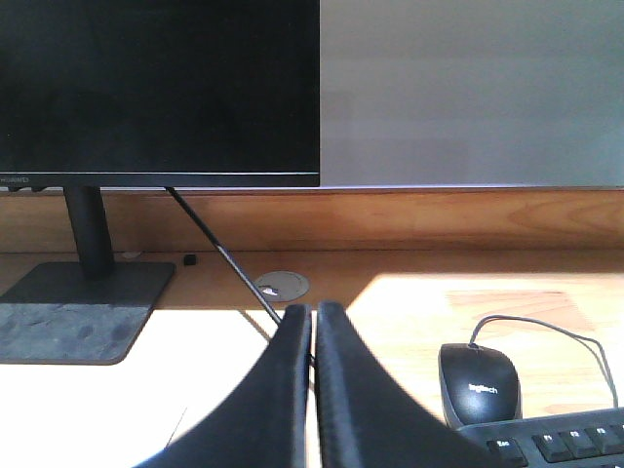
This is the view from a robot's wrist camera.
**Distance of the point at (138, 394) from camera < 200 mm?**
No

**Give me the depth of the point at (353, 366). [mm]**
~86 mm

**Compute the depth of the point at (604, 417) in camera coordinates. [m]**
~0.318 m

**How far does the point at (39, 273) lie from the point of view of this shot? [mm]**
~586 mm

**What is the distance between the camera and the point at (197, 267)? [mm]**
~610 mm

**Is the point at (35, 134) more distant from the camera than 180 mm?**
Yes

